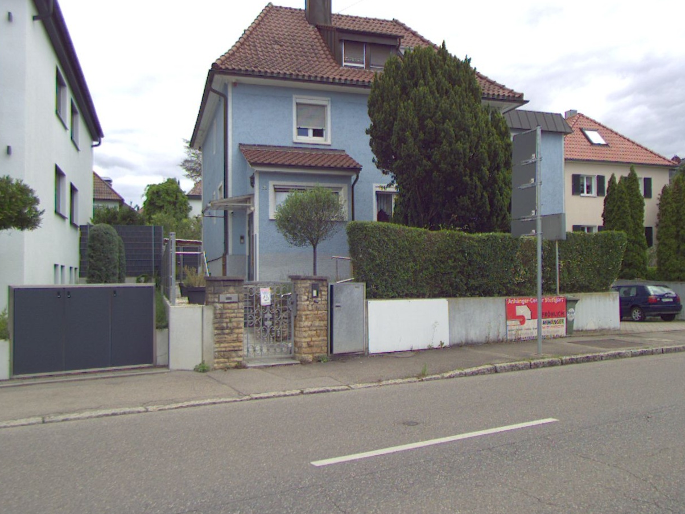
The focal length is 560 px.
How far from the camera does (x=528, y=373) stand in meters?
8.69

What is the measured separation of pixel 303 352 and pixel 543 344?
4.82 m

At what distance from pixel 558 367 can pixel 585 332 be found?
4.56 metres

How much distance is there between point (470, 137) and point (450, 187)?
1.91 m

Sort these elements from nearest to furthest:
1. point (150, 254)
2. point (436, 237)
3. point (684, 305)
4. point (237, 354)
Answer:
point (237, 354)
point (436, 237)
point (150, 254)
point (684, 305)

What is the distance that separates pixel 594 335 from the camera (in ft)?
42.4

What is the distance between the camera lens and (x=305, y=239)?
1682 centimetres

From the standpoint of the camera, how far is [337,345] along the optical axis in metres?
10.00

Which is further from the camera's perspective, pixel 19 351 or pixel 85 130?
pixel 85 130

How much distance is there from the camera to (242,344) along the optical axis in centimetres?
1027

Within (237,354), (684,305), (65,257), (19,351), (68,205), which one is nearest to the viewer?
(19,351)

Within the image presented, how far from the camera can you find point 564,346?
1097 centimetres

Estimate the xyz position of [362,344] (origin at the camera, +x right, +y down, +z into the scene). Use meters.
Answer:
(0.35, 1.53, 10.33)

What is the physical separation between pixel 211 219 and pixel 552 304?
12538 millimetres

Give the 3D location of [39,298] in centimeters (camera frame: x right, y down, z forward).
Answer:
(-432, 57, 778)

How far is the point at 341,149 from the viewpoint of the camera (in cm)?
1867

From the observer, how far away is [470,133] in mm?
13484

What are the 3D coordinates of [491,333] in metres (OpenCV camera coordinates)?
(3.18, 1.58, 12.20)

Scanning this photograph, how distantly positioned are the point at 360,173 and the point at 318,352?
33.9 feet

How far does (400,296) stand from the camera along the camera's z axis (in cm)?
1087

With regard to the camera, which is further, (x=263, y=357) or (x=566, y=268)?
(x=566, y=268)

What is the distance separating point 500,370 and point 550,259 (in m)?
6.46
